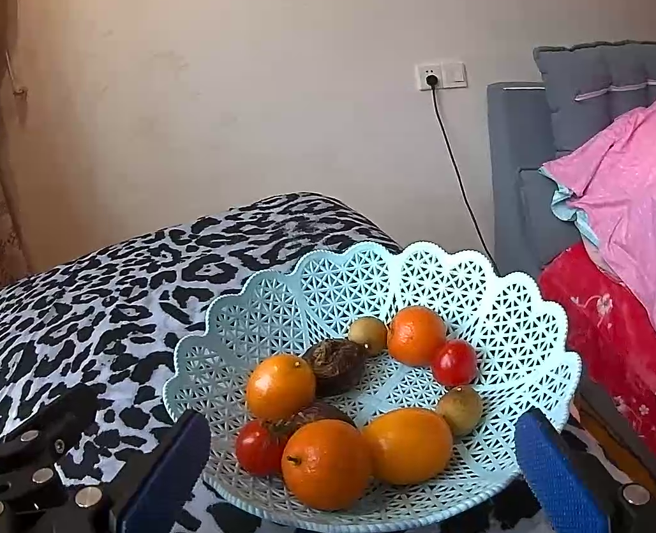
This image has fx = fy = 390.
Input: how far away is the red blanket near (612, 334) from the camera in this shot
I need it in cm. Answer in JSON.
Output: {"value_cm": 78.8}
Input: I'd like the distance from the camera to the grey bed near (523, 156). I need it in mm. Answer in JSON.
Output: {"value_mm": 1148}
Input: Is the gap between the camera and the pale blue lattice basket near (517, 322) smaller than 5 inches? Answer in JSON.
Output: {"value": false}
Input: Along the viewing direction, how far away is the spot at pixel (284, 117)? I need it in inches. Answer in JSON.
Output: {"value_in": 45.4}
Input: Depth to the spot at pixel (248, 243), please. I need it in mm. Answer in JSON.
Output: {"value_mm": 478}
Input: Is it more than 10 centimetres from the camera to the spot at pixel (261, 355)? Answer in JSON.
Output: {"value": true}
